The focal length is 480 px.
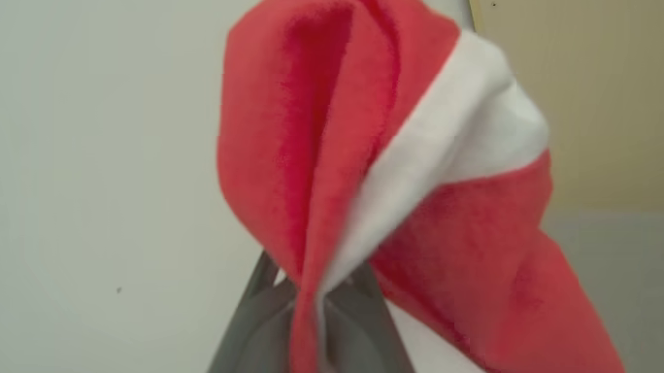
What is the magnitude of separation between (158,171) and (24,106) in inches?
5.12

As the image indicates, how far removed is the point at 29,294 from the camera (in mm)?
426

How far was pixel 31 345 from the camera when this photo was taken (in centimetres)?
43.2

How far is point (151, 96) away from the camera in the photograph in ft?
1.583

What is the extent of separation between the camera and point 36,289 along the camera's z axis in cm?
42.8

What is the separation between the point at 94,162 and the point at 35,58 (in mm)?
102

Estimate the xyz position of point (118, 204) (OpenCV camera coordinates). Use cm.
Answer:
(-21.0, 1.8, 46.4)

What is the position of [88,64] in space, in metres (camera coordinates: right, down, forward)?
(-0.227, -0.114, 0.445)

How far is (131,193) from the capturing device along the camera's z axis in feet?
1.550

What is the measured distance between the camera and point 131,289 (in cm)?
47.7

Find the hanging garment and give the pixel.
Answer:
(389, 166)

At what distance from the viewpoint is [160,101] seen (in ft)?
1.601

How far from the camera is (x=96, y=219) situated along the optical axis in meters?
0.453
